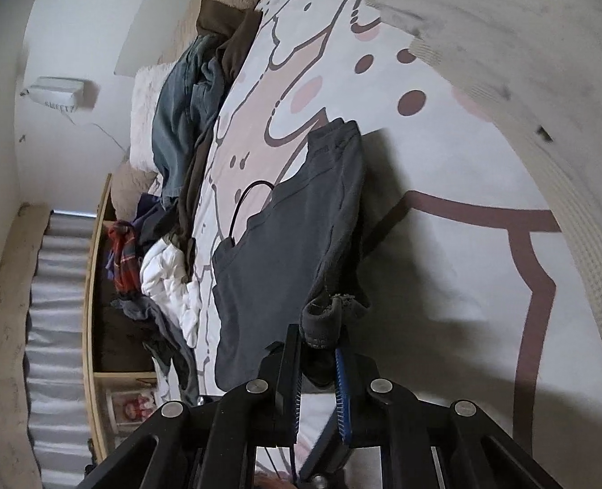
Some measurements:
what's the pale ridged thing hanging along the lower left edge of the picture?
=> a grey curtain
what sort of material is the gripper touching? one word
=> fabric
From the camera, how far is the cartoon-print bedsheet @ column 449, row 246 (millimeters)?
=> Approx. 137 mm.
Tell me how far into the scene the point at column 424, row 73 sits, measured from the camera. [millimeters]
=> Approx. 159 mm.
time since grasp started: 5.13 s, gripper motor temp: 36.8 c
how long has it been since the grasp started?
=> it's been 5.13 seconds since the grasp started.
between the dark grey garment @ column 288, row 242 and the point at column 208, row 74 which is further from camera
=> The point at column 208, row 74.
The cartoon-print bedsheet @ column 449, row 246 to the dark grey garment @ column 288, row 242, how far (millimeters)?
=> Approx. 156 mm.
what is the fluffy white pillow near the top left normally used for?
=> resting your head on
